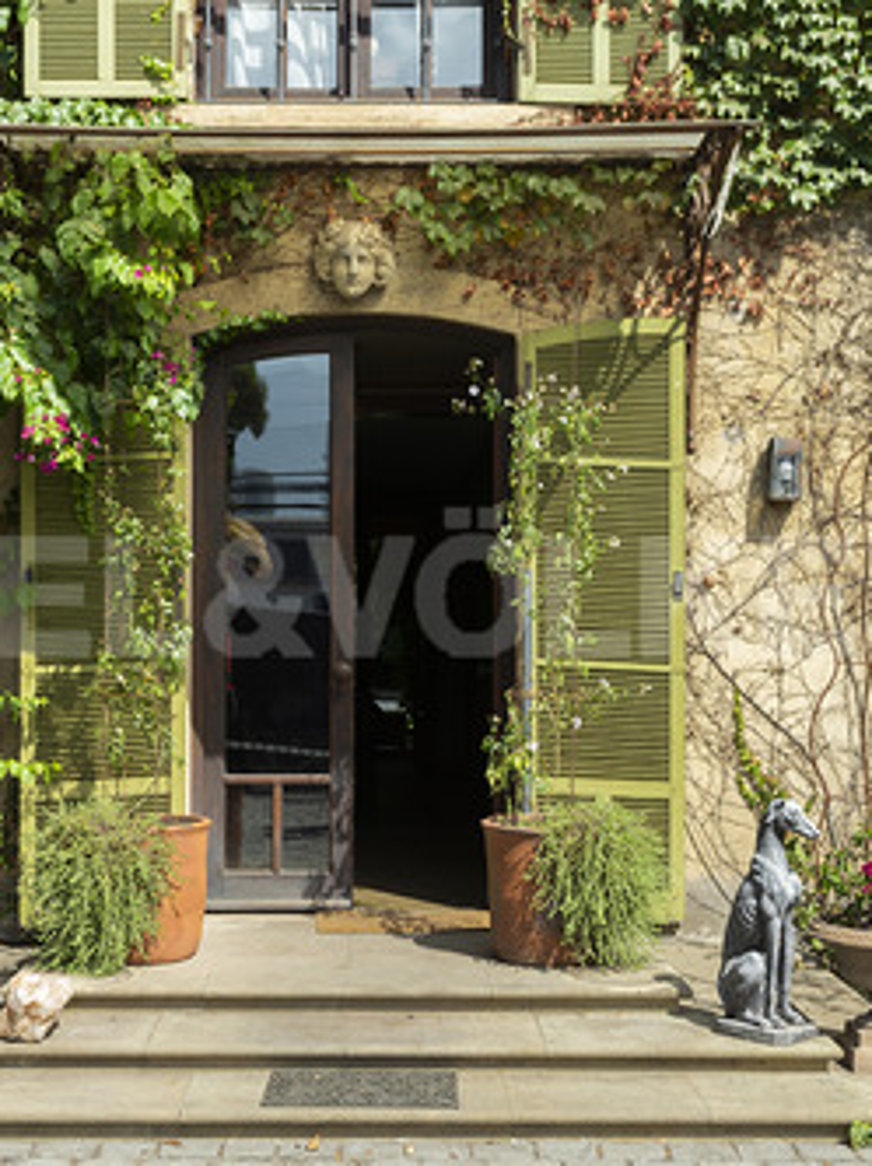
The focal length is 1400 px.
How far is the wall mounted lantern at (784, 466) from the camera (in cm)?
598.0
